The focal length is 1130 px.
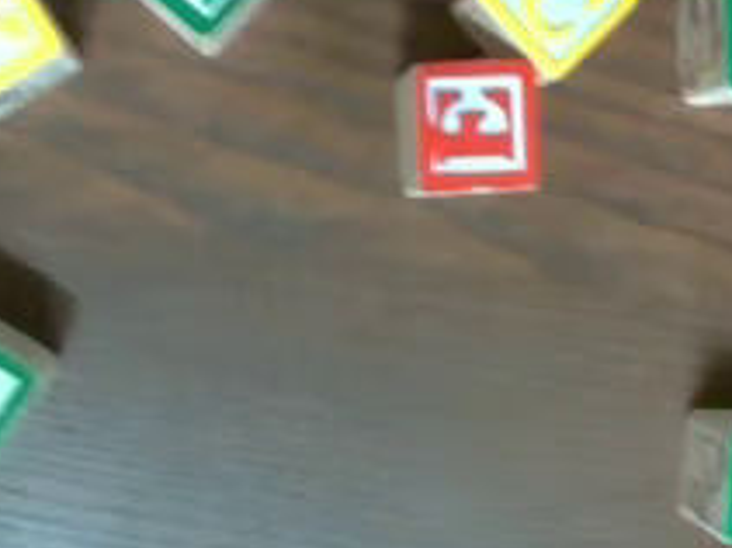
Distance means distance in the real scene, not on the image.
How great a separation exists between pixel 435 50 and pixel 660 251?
81 mm

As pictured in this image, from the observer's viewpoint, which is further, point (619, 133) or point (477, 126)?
point (619, 133)

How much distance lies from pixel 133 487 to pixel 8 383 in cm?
5.0

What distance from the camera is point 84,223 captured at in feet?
0.941

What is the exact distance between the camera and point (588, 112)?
0.980 ft

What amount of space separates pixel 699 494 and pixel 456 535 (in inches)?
2.59

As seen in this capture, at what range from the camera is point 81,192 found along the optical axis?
0.286 meters

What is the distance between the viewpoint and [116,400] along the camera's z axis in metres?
0.290

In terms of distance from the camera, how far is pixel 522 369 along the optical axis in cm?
30.0

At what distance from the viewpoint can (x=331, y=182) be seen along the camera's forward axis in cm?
29.3

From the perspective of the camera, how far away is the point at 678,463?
30.7cm

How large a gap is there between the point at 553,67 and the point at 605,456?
4.22 inches

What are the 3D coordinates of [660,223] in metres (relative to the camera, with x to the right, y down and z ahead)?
(0.080, -0.013, 0.302)

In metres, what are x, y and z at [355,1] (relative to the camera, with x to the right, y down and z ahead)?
(-0.002, -0.068, 0.291)

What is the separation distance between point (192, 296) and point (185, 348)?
0.013m

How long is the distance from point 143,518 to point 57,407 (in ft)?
0.119

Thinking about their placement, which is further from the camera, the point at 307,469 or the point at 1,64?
the point at 307,469

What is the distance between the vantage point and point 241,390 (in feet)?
0.961

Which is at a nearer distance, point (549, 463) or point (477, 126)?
point (477, 126)

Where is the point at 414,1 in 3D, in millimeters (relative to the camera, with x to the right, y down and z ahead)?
(13, -69, 293)

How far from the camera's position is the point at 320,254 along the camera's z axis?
11.55 inches
